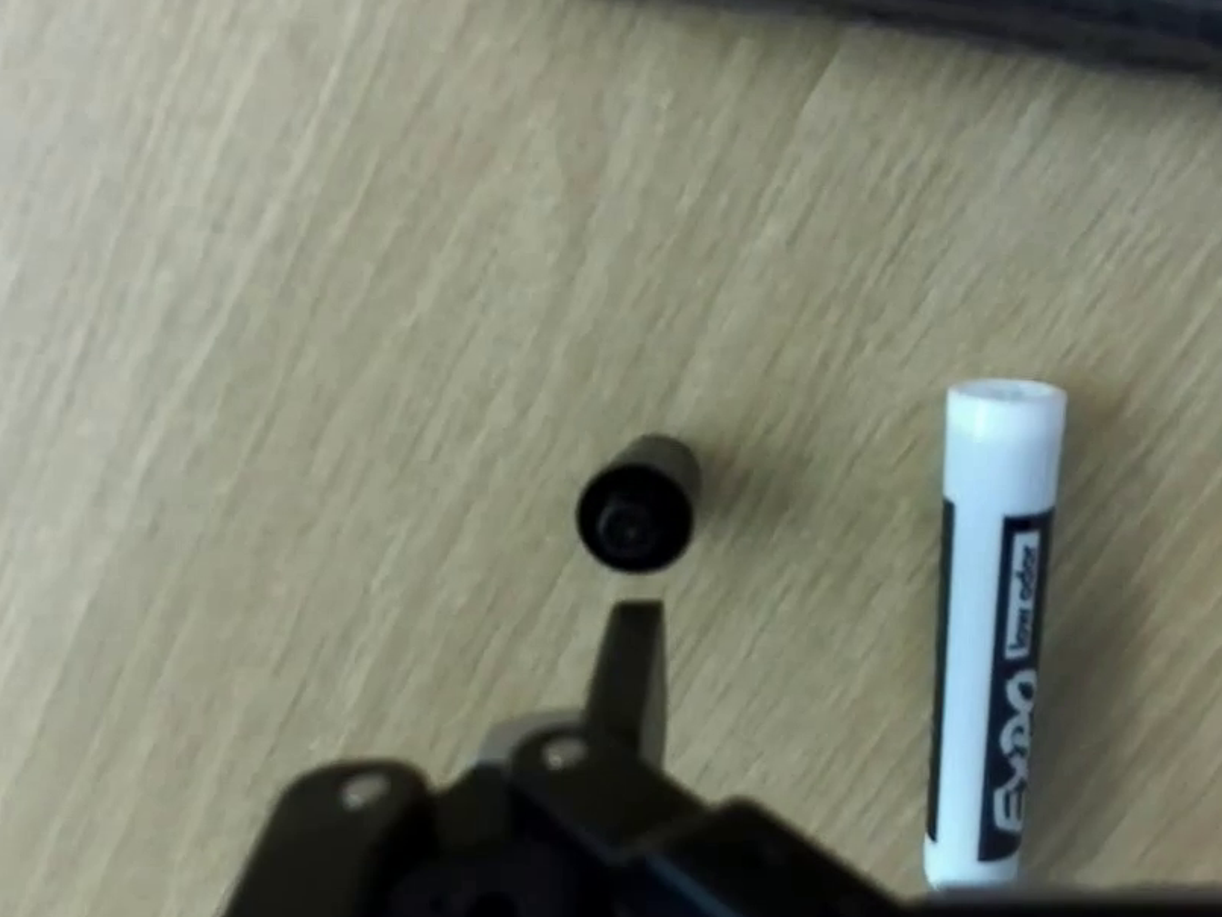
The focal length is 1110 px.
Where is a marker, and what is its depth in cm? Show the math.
Pixel: (995, 623)
Edge pixels: (937, 632), (1041, 637)
Span in pixels = sqrt((1041 - 937)^2 + (637 - 632)^2) = 104 px
True span ≈ 1.7 cm
Distance from the camera = focal length * true span / span in pixels = 1110 * 1.7 / 104 = 18.1 cm
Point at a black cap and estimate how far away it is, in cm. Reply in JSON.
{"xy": [640, 502], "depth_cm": 17.6}
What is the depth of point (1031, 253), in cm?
18.7
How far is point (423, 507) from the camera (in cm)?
21.1
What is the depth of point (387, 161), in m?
0.19
